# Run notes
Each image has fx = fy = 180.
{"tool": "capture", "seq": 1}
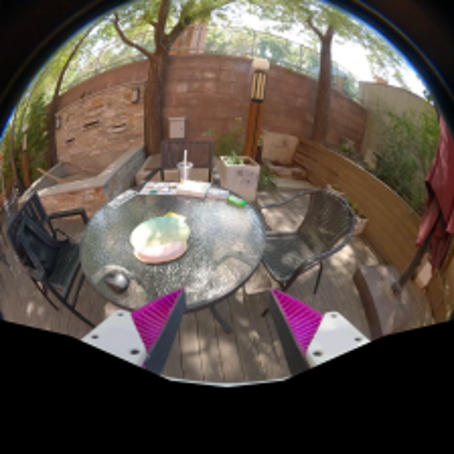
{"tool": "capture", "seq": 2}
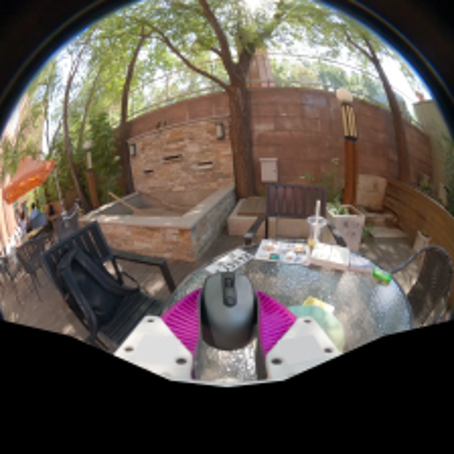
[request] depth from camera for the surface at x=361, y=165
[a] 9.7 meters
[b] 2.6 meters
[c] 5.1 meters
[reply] [b]
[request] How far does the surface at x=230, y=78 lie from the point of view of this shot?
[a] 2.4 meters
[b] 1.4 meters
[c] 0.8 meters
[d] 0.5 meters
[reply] [a]
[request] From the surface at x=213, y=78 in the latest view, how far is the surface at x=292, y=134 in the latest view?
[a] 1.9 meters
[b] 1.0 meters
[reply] [a]
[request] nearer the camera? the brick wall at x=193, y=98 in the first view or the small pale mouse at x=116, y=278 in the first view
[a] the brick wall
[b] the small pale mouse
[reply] [b]
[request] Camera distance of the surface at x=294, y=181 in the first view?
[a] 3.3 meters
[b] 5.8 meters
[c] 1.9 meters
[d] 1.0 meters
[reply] [a]
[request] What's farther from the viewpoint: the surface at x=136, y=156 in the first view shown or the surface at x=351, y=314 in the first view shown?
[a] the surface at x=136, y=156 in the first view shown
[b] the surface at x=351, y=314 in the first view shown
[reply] [a]
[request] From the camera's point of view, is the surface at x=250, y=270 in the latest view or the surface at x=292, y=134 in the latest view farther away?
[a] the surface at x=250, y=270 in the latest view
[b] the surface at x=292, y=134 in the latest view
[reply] [b]
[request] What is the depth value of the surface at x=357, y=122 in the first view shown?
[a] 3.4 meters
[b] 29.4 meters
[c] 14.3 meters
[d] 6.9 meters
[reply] [a]
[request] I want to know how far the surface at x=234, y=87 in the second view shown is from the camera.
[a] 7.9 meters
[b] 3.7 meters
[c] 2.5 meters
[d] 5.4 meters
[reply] [c]
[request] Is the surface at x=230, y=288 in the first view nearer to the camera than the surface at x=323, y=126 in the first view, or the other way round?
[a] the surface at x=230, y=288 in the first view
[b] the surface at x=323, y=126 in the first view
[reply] [a]
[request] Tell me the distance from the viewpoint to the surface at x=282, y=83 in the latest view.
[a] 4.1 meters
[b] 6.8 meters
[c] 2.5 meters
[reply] [c]
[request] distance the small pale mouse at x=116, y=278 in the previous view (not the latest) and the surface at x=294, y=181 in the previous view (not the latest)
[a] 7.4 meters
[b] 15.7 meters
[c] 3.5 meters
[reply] [c]
